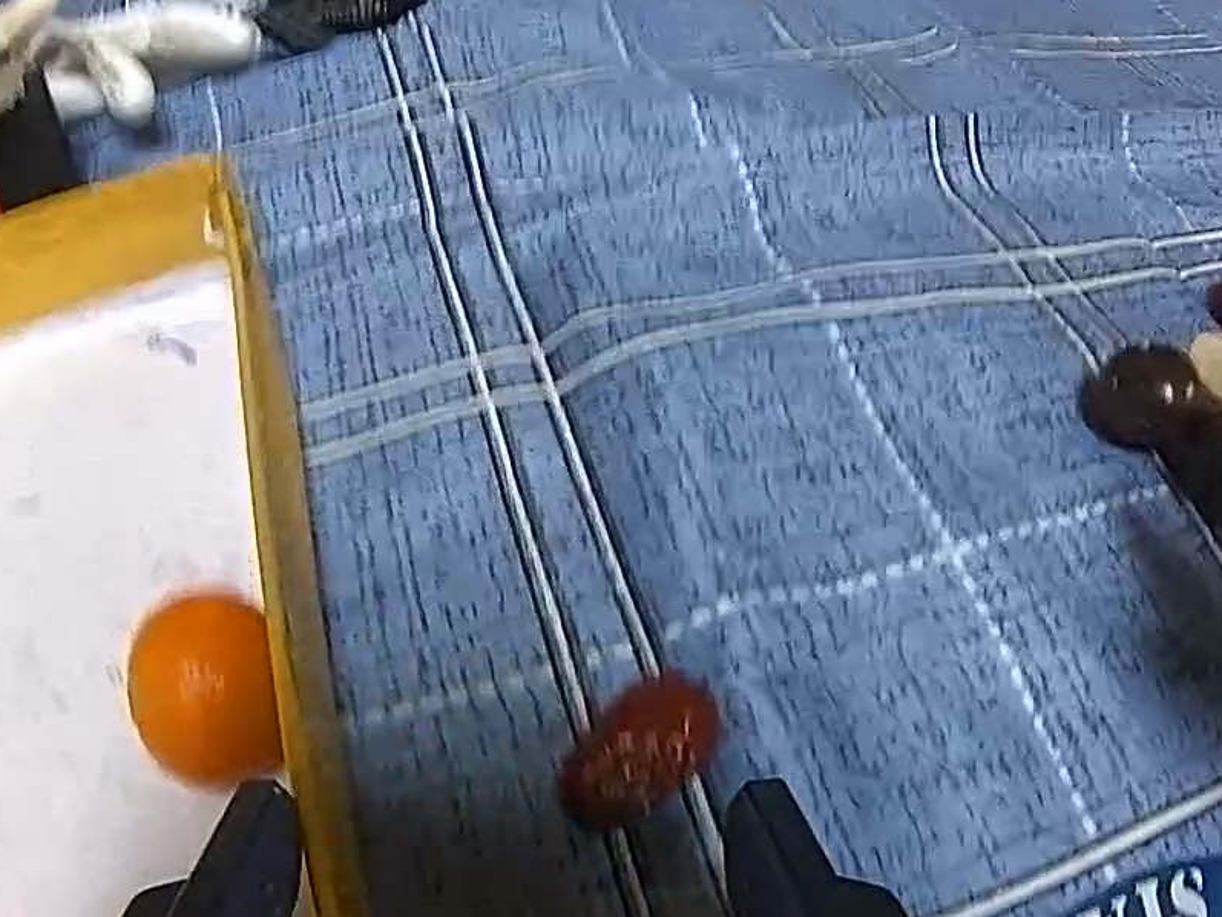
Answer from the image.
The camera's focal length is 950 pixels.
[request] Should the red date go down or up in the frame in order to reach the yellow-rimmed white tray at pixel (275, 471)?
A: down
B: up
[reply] B
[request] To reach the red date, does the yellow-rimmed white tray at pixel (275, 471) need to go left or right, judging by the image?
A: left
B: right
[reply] B
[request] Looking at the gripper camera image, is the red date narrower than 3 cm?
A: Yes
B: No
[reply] A
